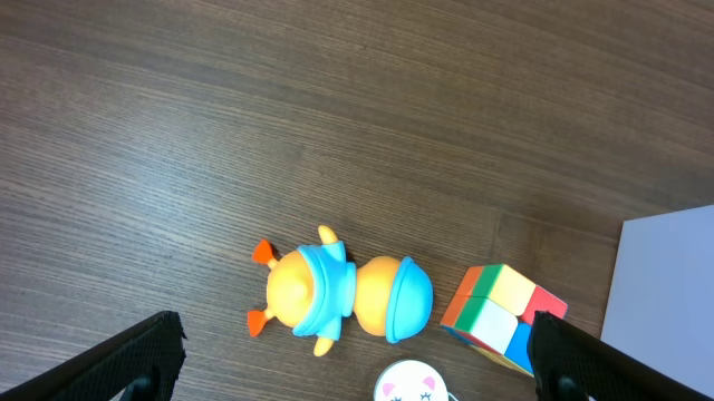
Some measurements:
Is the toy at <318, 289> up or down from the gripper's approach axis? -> Down.
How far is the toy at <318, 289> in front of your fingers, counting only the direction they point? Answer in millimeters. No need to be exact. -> 95 millimetres.
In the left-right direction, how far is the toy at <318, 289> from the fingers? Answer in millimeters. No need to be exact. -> 22 millimetres left.
